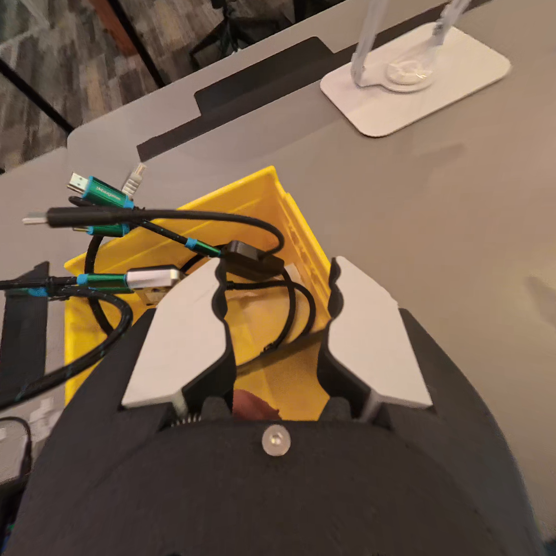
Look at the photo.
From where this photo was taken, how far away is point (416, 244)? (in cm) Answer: approx. 26.5 cm
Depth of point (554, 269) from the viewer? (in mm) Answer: approx. 230 mm
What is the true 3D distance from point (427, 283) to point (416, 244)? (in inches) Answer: approx. 1.9 in
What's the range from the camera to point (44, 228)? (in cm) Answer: approx. 40.2 cm
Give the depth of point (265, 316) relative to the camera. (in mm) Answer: approx. 266 mm
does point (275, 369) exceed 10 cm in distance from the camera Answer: yes
